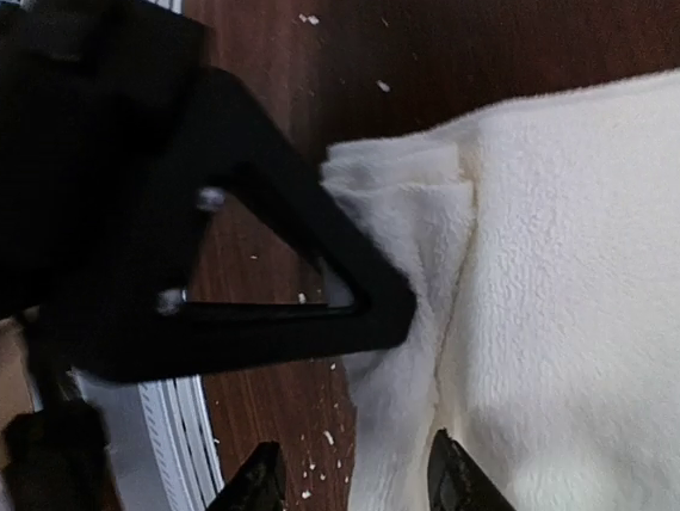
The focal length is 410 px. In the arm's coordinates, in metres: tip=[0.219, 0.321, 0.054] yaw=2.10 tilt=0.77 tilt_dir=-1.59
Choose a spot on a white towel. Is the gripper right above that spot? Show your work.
White towel: at (552, 226)
Where the gripper would land: (418, 419)
Offset right in the picture ≈ 0.037 m
Offset up in the picture ≈ 0.057 m
Picture right, in the arm's axes = (cos(yaw), sin(yaw)) = (cos(2.10), sin(2.10)) = (-0.505, 0.863)
Picture up, in the arm's axes = (-sin(yaw), cos(yaw)) = (-0.863, -0.505)
Move = offset right × picture right + offset up × picture up = 0.037 × (-0.505, 0.863) + 0.057 × (-0.863, -0.505) = (-0.068, 0.003) m
New position = tip + move = (0.219, 0.321) + (-0.068, 0.003) = (0.151, 0.324) m
Length of the move = √((-0.068)² + 0.003²) = 0.068 m
Lined up (within 0.02 m)? 0.068 ≥ 0.02, so no
